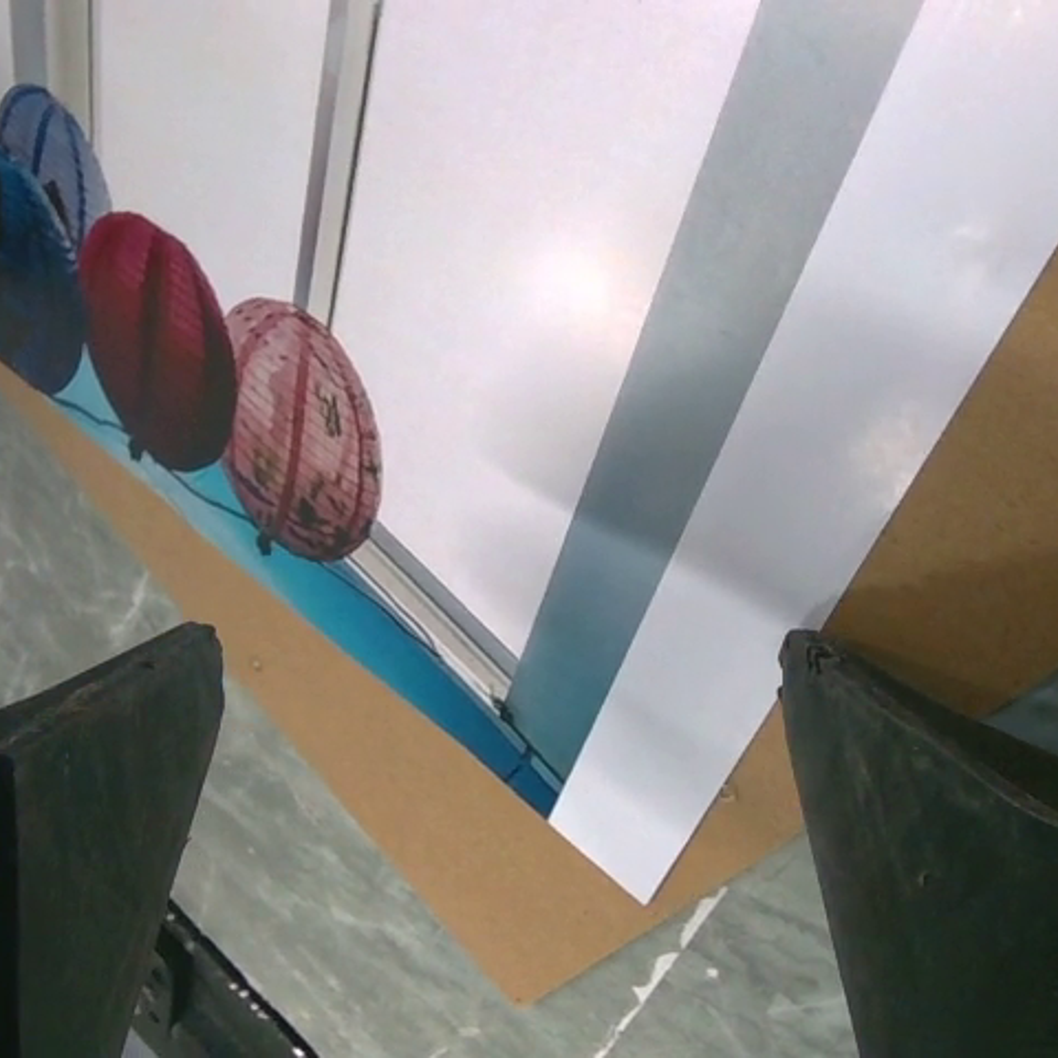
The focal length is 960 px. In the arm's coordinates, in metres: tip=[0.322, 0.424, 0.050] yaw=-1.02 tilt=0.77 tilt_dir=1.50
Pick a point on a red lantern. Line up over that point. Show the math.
Red lantern: pixel (307, 441)
Spot straight below the gripper: (608, 571)
Gap right in the picture ≈ -0.077 m
Gap up in the picture ≈ 0.008 m
Picture right, in the arm's axes = (cos(yaw), sin(yaw)) = (cos(-1.02), sin(-1.02)) = (0.523, -0.852)
Picture up, in the arm's axes = (-sin(yaw), cos(yaw)) = (0.852, 0.523)
Move = gap right * picture right + gap up * picture up = -0.077 * (0.523, -0.852) + 0.008 * (0.852, 0.523) = (-0.033, 0.070) m
Target = tip + move = (0.322, 0.424) + (-0.033, 0.070) = (0.289, 0.494) m
Distance to move = sqrt((-0.033)^2 + 0.070^2) = 0.077 m
Already lined up (within 0.02 m)? 0.077 >= 0.02, so no
